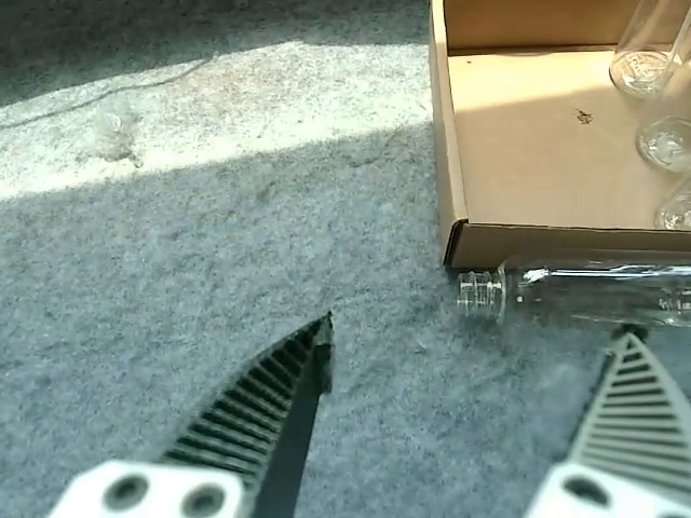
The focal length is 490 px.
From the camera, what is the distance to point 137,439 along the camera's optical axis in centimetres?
20.7

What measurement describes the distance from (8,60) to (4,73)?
0.012m

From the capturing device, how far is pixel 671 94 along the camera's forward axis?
26.7cm

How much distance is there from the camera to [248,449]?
9.0cm

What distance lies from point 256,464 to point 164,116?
0.836 feet

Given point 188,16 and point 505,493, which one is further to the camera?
point 188,16

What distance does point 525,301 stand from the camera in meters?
0.198

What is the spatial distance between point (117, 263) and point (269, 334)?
3.52 inches

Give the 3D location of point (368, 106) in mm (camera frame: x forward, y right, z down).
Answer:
(283, 14, -88)

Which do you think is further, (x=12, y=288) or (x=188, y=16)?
(x=188, y=16)

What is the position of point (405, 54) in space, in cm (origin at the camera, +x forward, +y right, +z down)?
(30.0, 3.7, -12.5)

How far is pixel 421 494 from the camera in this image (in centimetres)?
19.0

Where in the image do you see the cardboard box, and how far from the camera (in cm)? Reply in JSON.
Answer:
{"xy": [517, 140], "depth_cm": 26.1}

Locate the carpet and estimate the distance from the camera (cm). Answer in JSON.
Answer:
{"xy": [216, 237], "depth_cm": 25.0}

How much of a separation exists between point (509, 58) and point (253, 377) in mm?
259

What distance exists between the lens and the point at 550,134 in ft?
0.861

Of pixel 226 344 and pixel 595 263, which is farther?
pixel 226 344

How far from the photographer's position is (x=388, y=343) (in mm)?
218

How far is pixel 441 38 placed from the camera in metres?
0.245
